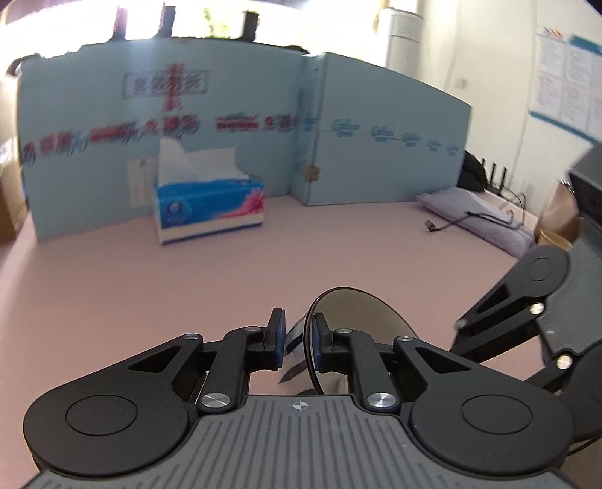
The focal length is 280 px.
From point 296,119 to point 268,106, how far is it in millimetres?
64

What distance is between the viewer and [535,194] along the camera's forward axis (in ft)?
4.895

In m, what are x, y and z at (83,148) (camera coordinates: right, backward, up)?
(-0.316, -0.298, 0.151)

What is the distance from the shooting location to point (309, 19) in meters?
2.975

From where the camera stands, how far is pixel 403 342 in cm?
9.5

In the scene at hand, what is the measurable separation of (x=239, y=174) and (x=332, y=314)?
1.083ft

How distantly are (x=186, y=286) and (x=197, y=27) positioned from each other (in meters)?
3.400

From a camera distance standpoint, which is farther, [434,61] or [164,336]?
[434,61]

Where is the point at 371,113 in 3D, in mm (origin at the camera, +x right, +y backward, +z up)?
(134, -470, 260)

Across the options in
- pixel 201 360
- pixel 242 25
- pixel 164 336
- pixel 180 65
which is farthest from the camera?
pixel 242 25

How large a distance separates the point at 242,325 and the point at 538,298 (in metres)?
0.236

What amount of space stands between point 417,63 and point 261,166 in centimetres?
206.6

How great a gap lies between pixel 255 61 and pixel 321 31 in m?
3.670

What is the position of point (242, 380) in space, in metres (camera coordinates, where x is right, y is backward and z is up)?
(-0.016, -0.073, -0.036)

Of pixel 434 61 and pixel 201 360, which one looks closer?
pixel 201 360

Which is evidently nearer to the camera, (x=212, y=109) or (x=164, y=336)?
(x=164, y=336)

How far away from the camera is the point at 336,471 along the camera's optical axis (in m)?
0.037

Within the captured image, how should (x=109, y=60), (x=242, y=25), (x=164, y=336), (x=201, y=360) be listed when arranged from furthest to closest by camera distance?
1. (x=242, y=25)
2. (x=109, y=60)
3. (x=164, y=336)
4. (x=201, y=360)

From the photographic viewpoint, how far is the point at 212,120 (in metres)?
0.401

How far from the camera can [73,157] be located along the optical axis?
293 mm

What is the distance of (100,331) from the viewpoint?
0.207m

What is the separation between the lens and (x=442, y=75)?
183.6 cm

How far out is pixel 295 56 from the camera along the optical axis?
415 mm
